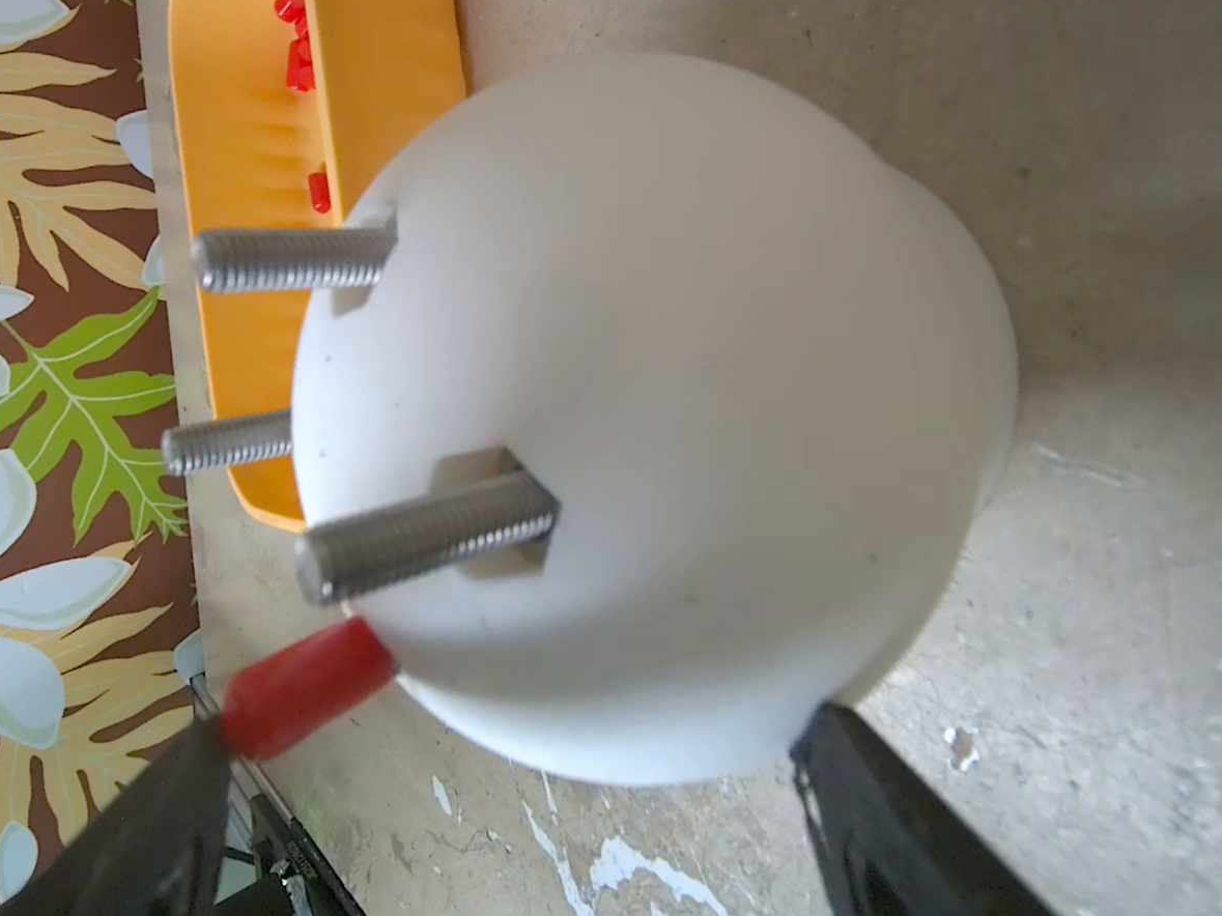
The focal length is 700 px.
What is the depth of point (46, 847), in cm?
65.4
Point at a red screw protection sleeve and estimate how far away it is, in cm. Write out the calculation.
Pixel: (303, 684)
Opposite edges: (279, 653), (325, 724)
Size in pixels = √((325 − 279)² + (724 − 653)²) = 85 px
Physical size ≈ 1.1 cm
Depth = focal length × physical size / size in pixels = 700 × 1.1 / 85 = 9.1 cm
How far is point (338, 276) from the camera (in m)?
0.097
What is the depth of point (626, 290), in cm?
8.2
